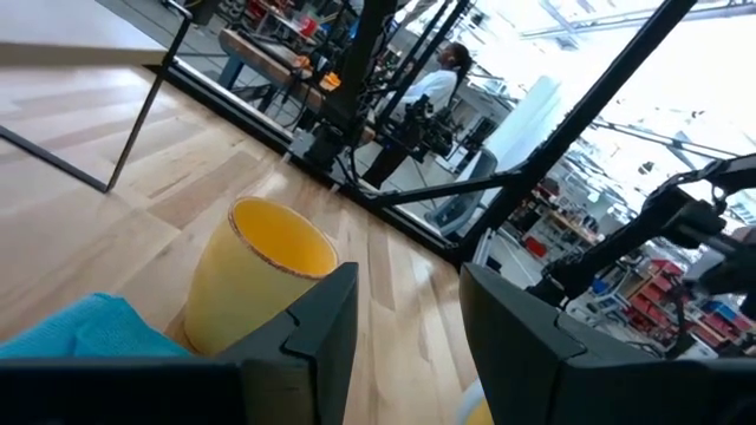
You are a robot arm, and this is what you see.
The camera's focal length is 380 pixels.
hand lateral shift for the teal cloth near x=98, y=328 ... left: 17.9 cm
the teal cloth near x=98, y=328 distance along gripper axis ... 9.2 cm
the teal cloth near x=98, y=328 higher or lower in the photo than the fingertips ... lower
